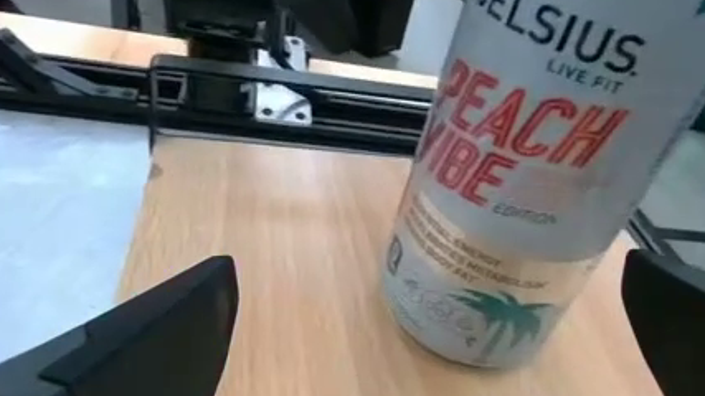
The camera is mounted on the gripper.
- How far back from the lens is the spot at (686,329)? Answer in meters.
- 0.09 m.
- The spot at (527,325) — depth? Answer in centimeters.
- 14 cm.
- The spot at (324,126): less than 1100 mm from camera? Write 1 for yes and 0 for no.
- 1
